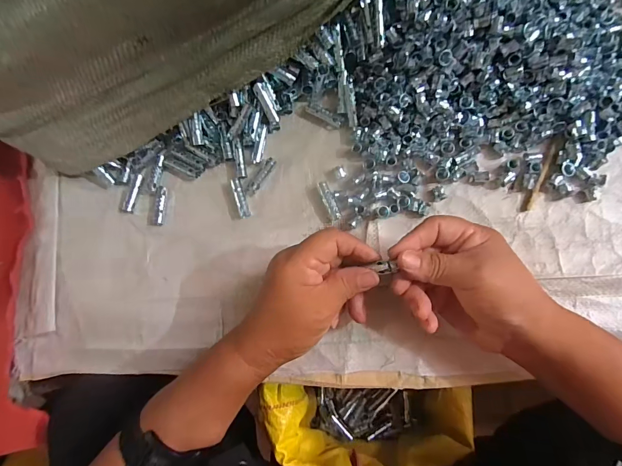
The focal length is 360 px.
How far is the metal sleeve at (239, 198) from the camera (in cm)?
35.5
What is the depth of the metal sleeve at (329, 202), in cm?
34.3
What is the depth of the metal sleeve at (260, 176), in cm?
35.4
